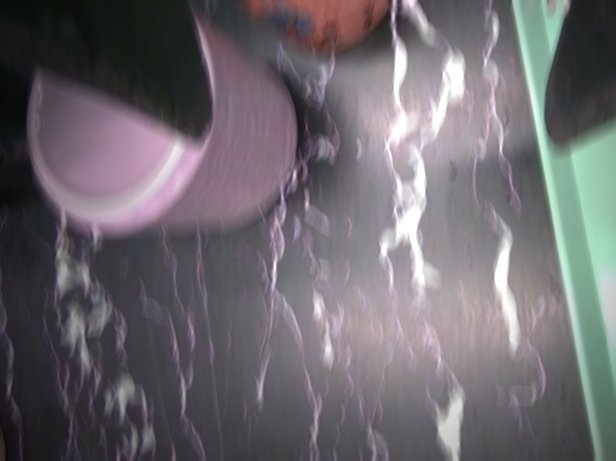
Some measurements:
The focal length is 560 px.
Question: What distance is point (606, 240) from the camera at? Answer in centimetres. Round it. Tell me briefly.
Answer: The camera's distance to point (606, 240) comes out to 22 centimeters.

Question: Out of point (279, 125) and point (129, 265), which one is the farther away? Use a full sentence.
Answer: Given point (279, 125) and point (129, 265), the farther one from the lens is point (129, 265).

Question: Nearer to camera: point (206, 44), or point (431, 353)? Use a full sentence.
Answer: Of point (206, 44) and point (431, 353), nearest the camera position is point (206, 44).

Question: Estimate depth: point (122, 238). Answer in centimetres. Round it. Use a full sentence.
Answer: Relative to the camera, point (122, 238) sits at a depth of 34 centimeters.

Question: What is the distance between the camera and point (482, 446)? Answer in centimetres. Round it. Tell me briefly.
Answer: The depth of point (482, 446) is 24 centimeters.

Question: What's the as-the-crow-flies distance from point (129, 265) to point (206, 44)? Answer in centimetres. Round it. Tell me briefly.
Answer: From point (129, 265) to point (206, 44) it is 17 centimeters.

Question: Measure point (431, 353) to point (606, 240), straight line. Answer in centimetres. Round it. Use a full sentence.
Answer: The real-world distance between point (431, 353) and point (606, 240) is approximately 9 centimeters.

